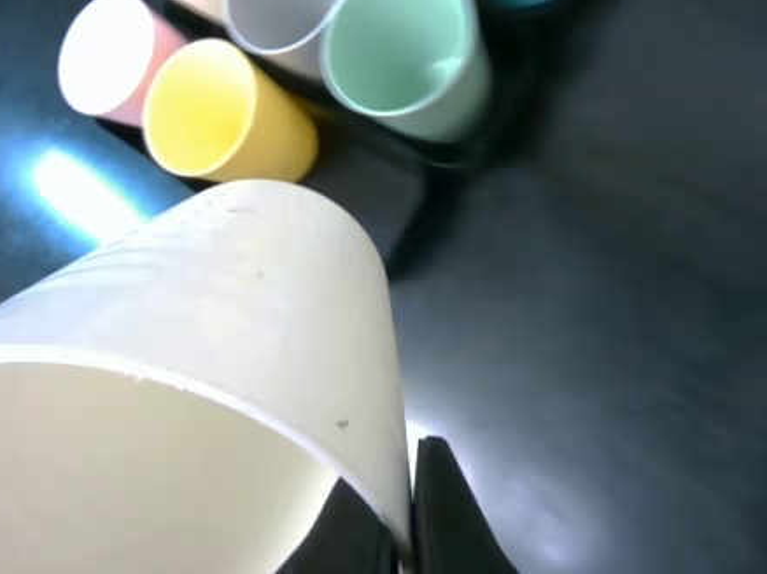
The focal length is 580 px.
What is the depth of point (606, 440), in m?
0.293
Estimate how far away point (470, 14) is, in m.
0.249
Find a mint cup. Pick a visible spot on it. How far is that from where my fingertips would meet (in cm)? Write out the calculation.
Where the fingertips would meet: at (403, 468), depth ≈ 9.7 cm
Mint cup: at (407, 63), depth ≈ 30.3 cm
Forward = object depth - fingertip depth = 30.3 - 9.7 = 20.6 cm
Right of the fingertips ≈ 0.3 cm
Down from the fingertips ≈ -14.1 cm
Distance = √(forward² + right² + down²) = √(20.6² + 0.3² + (-14.1)²) = 25.0 cm
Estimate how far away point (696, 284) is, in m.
0.285
